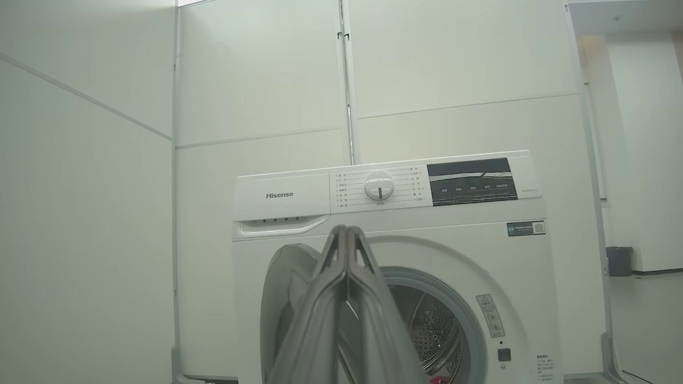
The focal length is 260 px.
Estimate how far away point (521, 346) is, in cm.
36.6
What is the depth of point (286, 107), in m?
1.000
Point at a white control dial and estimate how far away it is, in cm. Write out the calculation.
Pixel: (379, 186)
Edge pixels: (368, 175), (389, 196)
Size in pixels = √((389 - 368)² + (196 - 175)²) = 30 px
True size ≈ 4.3 cm
Depth = focal length · true size / size in pixels = 260 · 4.3 / 30 = 37.3 cm
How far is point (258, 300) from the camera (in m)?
0.362
